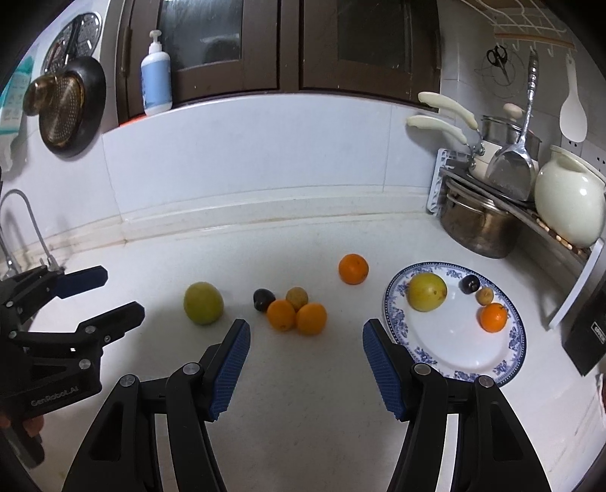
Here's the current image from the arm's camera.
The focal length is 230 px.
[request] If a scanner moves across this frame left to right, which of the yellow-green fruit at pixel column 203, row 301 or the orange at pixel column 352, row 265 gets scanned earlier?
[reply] the yellow-green fruit
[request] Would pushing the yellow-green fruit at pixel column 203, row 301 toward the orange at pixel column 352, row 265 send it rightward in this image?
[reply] yes
